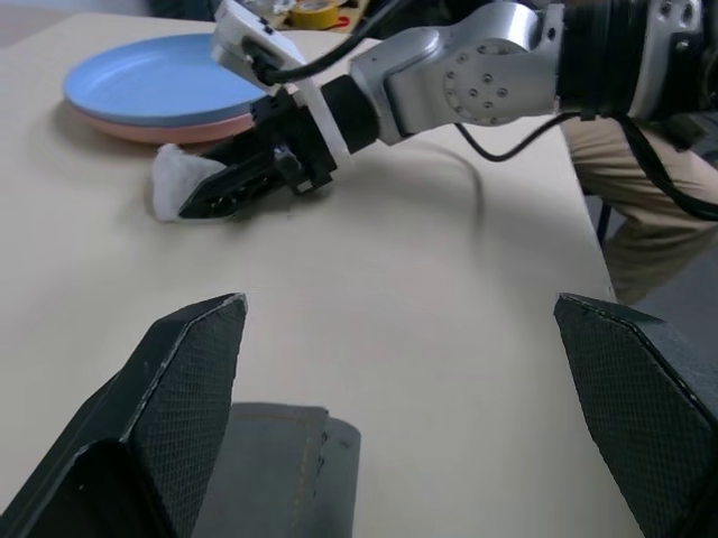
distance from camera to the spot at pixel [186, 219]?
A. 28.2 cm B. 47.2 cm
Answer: A
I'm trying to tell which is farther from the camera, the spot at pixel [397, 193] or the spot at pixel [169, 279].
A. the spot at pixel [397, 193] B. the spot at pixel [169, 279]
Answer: A
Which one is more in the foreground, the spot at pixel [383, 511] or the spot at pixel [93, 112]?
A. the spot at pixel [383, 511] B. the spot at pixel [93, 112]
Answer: A
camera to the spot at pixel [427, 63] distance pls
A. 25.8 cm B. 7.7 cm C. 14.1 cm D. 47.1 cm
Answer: A
